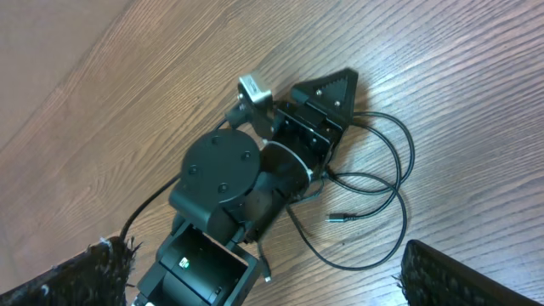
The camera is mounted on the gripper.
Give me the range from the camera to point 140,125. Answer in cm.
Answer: 53.7
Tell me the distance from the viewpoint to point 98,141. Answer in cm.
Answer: 60.0
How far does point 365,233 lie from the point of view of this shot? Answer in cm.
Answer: 36.4
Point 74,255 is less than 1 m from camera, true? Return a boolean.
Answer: True
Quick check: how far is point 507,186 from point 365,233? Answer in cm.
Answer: 16.3
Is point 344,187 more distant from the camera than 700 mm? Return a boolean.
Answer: False
